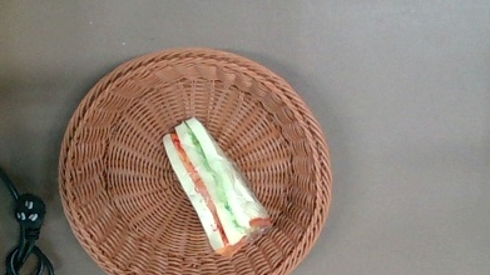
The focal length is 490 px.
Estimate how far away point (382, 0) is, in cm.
52.1
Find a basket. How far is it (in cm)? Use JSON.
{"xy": [118, 213], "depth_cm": 56.6}
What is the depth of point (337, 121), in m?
0.552
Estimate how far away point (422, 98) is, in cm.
54.2
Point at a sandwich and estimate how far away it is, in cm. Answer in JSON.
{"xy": [213, 186], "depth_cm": 51.8}
